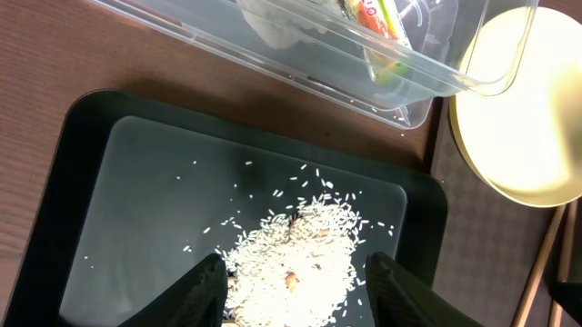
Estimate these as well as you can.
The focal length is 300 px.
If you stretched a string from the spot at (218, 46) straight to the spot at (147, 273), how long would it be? 0.183 m
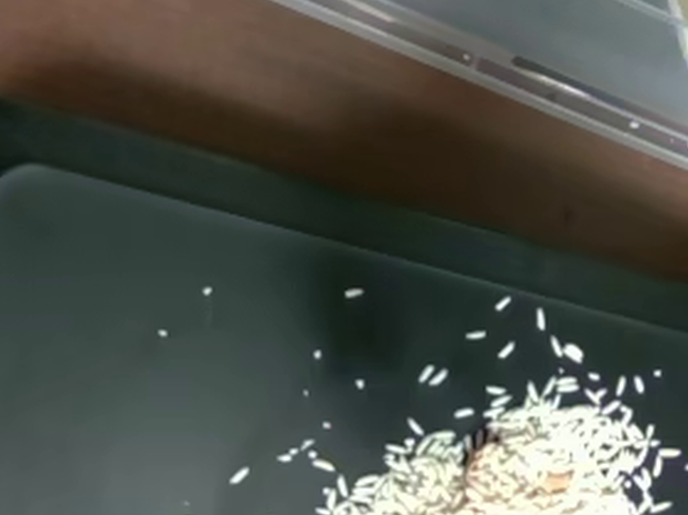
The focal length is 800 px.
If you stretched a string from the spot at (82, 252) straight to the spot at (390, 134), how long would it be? 0.093 m
